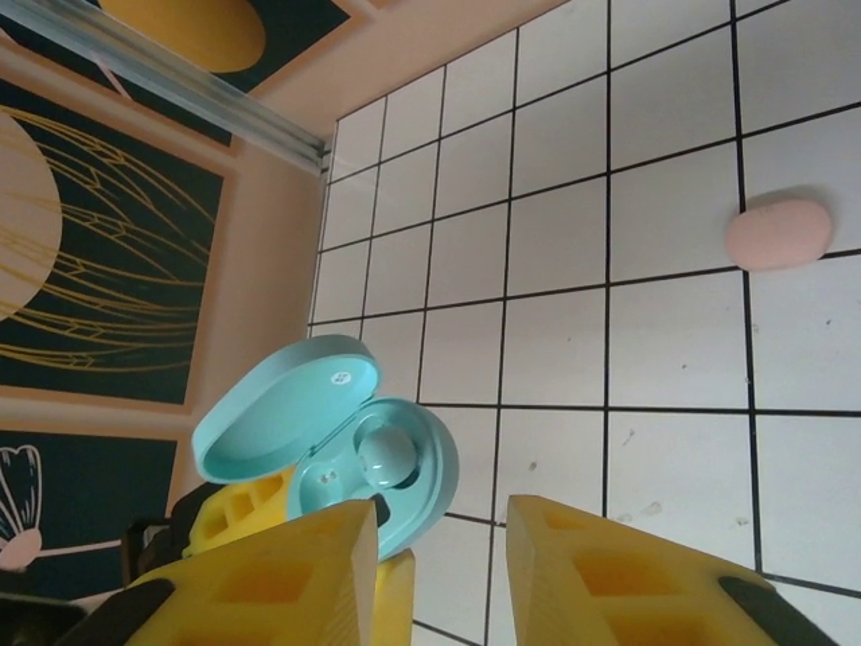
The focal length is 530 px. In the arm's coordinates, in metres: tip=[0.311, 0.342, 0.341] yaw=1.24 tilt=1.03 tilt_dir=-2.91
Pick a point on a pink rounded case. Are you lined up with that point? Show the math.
Pink rounded case: at (778, 232)
Going straight down, the gripper lands at: (796, 516)
Gap right in the image ≈ 0.030 m (as if seen from straight overhead; perspective puts the point's pixel left of the landing spot)
Gap up in the image ≈ 0.172 m
Image right, in the arm's axes = (cos(yaw), sin(yaw)) = (cos(1.24), sin(1.24)) = (0.325, 0.946)
Image up, in the arm's axes = (-sin(yaw), cos(yaw)) = (-0.946, 0.325)
Move = gap right × image right + gap up × image up = 0.030 × (0.325, 0.946) + 0.172 × (-0.946, 0.325) = (-0.153, 0.084) m
New position = tip + move = (0.311, 0.342) + (-0.153, 0.084) = (0.158, 0.426) m
Length of the move = √((-0.153)² + 0.084²) = 0.175 m
Lined up (within 0.02 m)? 0.175 ≥ 0.02, so no
